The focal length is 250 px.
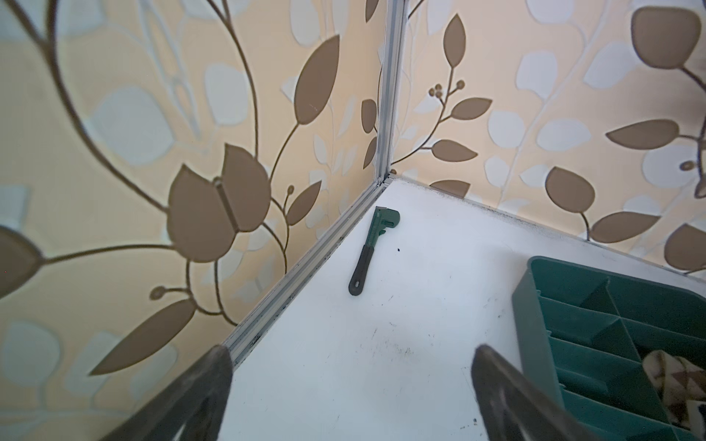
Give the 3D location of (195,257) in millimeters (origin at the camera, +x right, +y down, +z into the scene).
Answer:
(-206, 46, 323)

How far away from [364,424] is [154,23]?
1.488 feet

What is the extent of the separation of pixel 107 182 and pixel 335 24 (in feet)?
1.217

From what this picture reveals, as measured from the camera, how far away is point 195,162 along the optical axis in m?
0.280

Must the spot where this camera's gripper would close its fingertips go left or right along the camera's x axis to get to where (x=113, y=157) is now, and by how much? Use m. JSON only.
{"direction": "left", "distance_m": 0.211}

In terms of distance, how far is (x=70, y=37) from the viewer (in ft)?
0.576

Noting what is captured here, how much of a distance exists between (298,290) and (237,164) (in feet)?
0.800

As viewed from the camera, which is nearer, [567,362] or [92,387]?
[92,387]

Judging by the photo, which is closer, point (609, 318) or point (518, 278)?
point (609, 318)

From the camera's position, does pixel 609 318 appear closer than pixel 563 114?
Yes

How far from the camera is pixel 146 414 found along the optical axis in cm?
6.3

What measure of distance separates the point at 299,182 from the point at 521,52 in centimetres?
46.8

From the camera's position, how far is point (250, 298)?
449mm

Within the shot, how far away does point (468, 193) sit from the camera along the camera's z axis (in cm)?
64.4

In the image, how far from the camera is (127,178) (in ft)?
0.759

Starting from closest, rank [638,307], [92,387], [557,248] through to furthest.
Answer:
[92,387] < [638,307] < [557,248]

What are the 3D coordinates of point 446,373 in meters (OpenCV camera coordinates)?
(0.136, 0.206, 0.353)

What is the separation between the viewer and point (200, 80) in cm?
25.6

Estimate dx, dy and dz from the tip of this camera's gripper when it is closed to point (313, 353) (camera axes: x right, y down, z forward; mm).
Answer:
(-57, 138, 278)

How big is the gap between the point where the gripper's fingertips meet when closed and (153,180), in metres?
0.271

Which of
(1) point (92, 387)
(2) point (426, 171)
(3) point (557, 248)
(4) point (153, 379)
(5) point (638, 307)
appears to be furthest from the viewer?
(2) point (426, 171)

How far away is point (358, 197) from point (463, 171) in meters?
0.280

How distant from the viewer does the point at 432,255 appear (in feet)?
1.657

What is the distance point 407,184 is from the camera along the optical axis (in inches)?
26.51

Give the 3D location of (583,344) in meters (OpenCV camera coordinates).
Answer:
(0.363, 0.183, 0.385)

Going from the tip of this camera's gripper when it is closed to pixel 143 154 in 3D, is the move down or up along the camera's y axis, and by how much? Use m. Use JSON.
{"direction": "up", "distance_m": 0.110}

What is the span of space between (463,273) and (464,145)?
0.294 meters
